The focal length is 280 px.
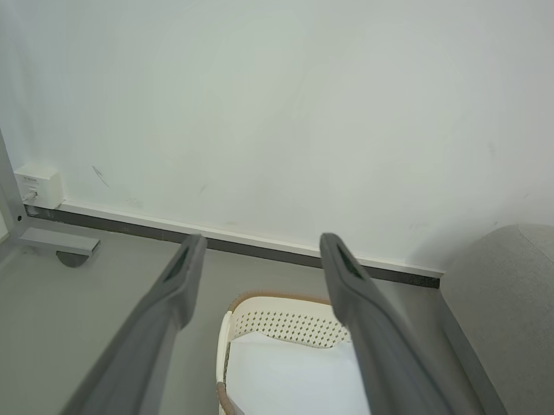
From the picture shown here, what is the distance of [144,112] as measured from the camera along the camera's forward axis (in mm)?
599

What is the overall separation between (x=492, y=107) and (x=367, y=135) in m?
0.258

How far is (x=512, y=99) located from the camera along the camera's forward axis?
1.988ft

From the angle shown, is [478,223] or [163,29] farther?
[478,223]

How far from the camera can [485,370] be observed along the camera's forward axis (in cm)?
54.6

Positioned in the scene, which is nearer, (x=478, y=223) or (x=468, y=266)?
(x=468, y=266)

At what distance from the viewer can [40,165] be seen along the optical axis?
2.145ft

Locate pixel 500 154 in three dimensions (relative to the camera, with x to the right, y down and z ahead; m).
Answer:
(0.508, -0.122, 0.669)

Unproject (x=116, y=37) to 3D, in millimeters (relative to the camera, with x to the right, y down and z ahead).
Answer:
(-308, -329, 524)

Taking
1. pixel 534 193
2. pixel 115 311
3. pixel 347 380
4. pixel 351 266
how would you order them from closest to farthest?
pixel 351 266 → pixel 347 380 → pixel 115 311 → pixel 534 193

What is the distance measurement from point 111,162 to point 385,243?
29.61 inches

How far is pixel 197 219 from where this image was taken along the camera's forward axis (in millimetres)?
754

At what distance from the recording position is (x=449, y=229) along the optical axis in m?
0.782

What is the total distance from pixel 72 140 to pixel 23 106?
0.120m

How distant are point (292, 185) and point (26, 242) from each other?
627 mm

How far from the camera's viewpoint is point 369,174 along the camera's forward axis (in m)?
0.692

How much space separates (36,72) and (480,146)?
0.977 meters

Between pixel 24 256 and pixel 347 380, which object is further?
pixel 24 256

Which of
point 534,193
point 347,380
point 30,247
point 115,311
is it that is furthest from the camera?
point 534,193

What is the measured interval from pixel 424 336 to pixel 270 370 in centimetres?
45.2

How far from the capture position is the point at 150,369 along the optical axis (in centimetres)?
5.7

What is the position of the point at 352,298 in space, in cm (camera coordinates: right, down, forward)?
(2.1, 2.6, 7.9)

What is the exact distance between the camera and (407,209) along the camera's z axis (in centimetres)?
74.6
